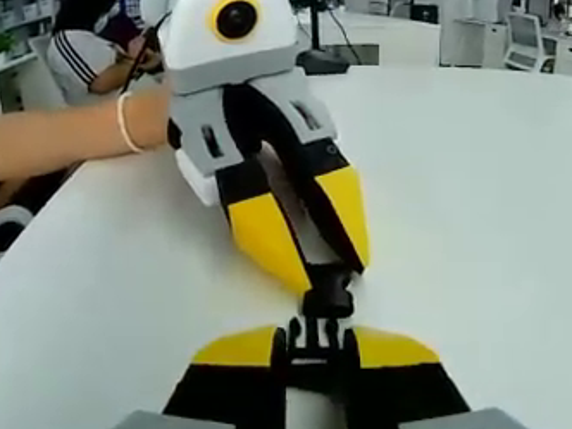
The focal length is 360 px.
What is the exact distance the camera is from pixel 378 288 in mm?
159

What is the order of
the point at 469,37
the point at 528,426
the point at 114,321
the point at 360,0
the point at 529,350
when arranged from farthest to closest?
the point at 360,0 > the point at 469,37 > the point at 114,321 > the point at 529,350 > the point at 528,426

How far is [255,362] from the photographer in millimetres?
94

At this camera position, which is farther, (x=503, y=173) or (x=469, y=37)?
(x=469, y=37)

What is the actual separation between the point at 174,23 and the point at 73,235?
0.464 feet

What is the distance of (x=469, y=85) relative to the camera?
0.493 m

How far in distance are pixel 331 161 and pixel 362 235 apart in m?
0.041

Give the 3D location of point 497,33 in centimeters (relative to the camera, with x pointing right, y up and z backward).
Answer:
(212.0, 179.6, -291.0)

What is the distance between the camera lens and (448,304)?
146 mm

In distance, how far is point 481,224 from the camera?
191 mm

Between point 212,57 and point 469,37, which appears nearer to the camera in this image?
point 212,57

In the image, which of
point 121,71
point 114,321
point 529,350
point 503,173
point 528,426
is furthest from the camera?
point 121,71

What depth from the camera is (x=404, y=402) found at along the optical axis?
0.244 feet

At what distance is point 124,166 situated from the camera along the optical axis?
11.27 inches

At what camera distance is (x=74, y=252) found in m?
0.189

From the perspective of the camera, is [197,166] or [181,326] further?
[197,166]

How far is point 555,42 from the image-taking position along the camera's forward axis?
2153 millimetres

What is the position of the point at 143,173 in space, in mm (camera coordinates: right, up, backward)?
(-113, 30, -272)

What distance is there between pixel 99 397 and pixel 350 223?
131 millimetres

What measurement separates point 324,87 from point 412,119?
0.565 ft

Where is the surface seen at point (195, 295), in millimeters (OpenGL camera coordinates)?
(-41, -37, -162)

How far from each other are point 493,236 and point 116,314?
198 mm

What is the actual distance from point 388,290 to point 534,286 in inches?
2.92
